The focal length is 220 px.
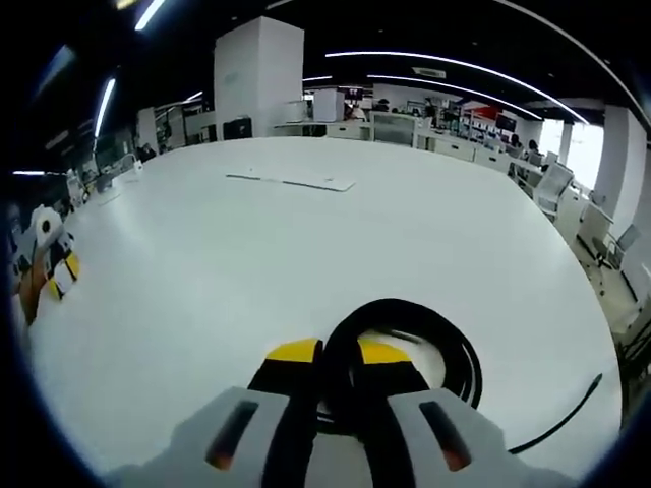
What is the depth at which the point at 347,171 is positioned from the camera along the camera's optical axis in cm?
42.4

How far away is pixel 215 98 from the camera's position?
2.42 metres

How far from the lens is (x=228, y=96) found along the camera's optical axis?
2.33m

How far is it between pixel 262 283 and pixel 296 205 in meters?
0.15

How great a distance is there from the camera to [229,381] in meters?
0.10

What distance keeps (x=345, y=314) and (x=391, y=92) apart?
20.759 feet

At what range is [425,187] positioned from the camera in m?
0.37

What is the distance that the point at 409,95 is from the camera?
4.45 m

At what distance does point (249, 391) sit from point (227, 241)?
0.612 feet

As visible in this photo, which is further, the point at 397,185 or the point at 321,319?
the point at 397,185

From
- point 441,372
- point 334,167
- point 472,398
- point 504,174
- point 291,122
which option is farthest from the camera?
point 291,122

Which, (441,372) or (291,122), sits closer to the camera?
(441,372)

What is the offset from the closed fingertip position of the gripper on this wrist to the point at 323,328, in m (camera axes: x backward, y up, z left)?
(-0.006, 0.003, 0.020)

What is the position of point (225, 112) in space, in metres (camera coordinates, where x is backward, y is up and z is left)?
(-2.497, 2.113, 1.740)

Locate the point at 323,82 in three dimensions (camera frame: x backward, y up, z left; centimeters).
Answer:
(-469.4, 464.2, 38.4)

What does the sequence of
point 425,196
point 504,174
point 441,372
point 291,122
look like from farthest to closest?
point 291,122, point 504,174, point 425,196, point 441,372

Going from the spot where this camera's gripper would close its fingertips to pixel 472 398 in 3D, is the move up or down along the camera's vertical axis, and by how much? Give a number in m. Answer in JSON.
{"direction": "down", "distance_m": 0.028}

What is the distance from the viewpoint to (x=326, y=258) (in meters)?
0.19

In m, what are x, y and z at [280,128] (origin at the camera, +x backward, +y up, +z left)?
(-2.750, 1.780, 0.851)

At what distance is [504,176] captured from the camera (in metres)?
0.61

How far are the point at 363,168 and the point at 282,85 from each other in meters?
3.14

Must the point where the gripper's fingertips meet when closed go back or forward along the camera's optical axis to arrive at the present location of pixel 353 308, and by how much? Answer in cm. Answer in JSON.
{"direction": "forward", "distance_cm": 2.1}

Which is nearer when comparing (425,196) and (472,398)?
(472,398)

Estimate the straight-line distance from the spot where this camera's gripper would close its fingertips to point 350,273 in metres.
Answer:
0.06

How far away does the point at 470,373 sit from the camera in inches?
3.60

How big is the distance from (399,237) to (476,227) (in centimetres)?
13.2

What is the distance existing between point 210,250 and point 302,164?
343mm
